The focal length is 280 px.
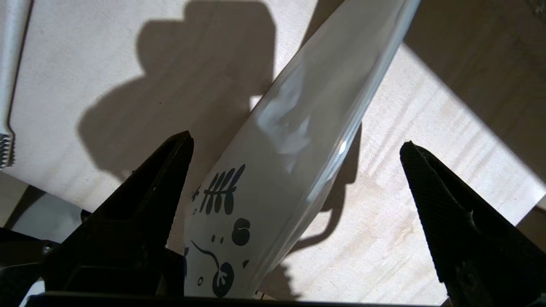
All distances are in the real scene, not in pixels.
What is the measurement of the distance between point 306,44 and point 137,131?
0.360 feet

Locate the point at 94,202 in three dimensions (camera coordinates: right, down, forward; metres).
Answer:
(-0.115, 0.033, 0.176)

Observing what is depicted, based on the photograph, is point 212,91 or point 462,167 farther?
point 462,167

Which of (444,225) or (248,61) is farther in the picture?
(248,61)

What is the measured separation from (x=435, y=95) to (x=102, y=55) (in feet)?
0.654

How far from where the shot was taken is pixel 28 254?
0.294 metres

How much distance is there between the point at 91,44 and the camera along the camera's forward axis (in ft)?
0.480

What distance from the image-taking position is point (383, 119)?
0.585 ft

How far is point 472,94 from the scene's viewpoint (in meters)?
0.181

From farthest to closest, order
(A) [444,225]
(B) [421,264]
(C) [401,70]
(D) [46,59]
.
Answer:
(B) [421,264], (C) [401,70], (D) [46,59], (A) [444,225]

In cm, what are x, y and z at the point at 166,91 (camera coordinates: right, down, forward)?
(-6.1, -3.4, 15.7)

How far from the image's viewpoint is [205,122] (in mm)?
165

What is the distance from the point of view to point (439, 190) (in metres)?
0.091

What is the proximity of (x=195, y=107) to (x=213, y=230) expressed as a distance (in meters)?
0.072

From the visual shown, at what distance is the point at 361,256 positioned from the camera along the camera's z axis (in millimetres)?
209

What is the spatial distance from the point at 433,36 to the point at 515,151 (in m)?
0.109

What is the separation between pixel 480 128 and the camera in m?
0.189

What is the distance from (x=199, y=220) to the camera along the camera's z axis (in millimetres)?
155

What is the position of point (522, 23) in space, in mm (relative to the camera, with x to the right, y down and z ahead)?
(155, -79, 171)

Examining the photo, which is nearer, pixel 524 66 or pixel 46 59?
pixel 46 59

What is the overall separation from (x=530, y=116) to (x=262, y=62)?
190 mm

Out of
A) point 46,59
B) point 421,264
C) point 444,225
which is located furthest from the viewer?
point 421,264

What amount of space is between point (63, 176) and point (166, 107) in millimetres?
78
